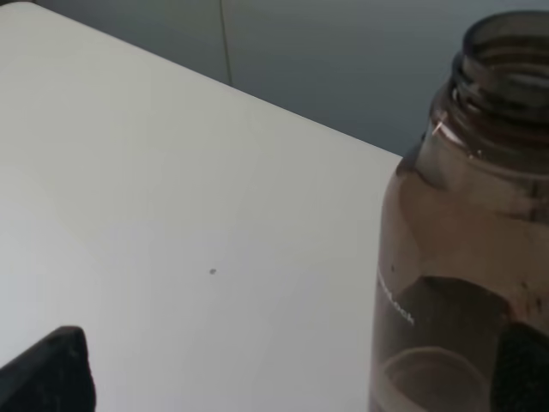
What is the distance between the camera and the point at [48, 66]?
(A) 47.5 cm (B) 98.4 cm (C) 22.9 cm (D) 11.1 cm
A
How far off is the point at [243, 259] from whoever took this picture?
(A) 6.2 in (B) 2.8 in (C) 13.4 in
C
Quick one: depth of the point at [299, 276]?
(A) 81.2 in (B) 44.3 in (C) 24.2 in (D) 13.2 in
D
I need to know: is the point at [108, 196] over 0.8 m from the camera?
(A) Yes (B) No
B
